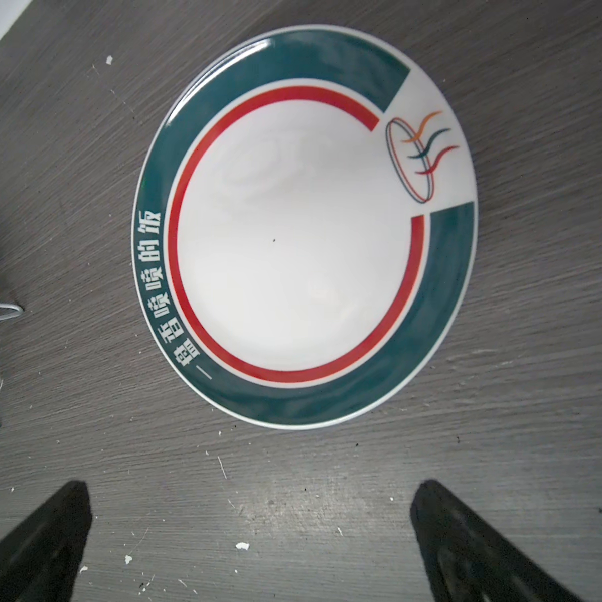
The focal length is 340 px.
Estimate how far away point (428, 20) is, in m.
0.18
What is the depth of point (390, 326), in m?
0.17
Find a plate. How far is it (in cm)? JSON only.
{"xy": [303, 216], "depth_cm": 19.8}
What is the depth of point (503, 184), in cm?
17.1
